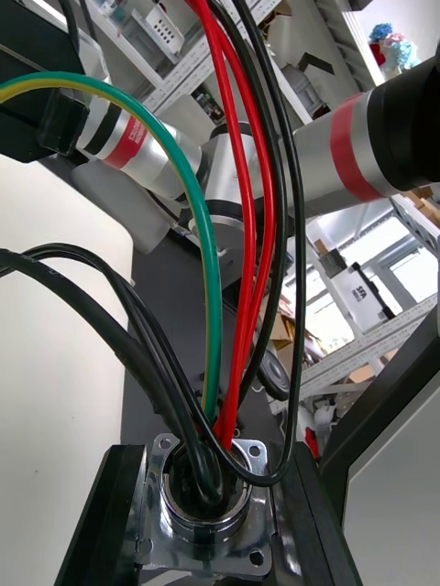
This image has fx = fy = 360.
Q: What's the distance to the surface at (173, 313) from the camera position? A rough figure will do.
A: 218 cm.
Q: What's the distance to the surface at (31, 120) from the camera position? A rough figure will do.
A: 17 cm.
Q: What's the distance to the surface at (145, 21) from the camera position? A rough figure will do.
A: 173 cm.
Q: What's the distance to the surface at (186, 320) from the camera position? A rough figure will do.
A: 225 cm.
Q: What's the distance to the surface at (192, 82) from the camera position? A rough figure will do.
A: 204 cm.
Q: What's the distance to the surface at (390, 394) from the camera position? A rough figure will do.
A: 15 cm.
